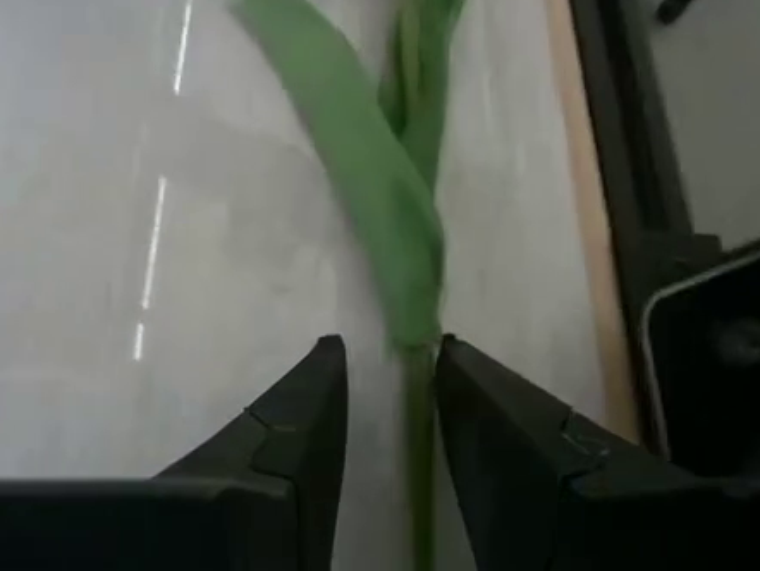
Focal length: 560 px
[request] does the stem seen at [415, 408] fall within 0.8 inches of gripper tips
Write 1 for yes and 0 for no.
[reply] 1
